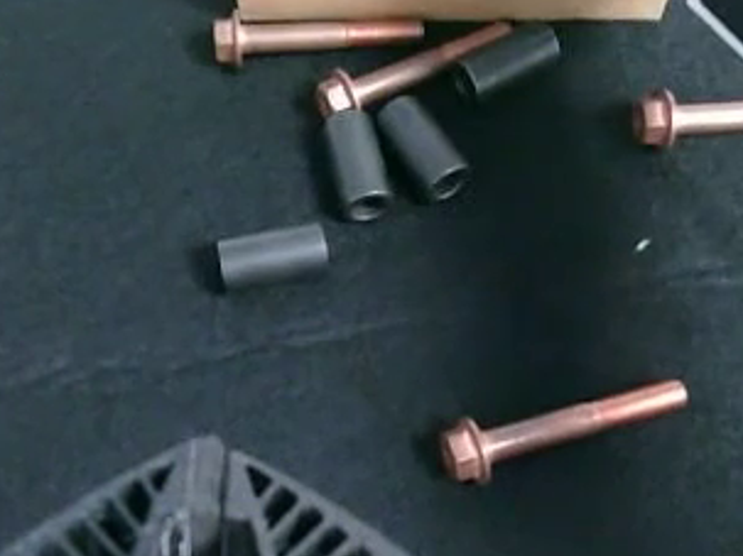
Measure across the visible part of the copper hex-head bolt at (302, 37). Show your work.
Actual size ≈ 7.0 cm
Edges: (214, 37), (420, 37)
Size in the image = 420 - 214 = 206 px
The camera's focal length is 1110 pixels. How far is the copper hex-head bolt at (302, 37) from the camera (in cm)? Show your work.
Depth = focal length × actual size / size in the image = 1110 × 7.0 / 206 = 37.7 cm
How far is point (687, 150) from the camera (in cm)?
36.4
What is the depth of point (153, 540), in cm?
11.1
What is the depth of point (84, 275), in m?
0.354
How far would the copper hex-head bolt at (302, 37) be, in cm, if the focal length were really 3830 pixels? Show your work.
Depth = focal length × actual size / size in the image = 3830 × 7.0 / 206 = 130.1 cm
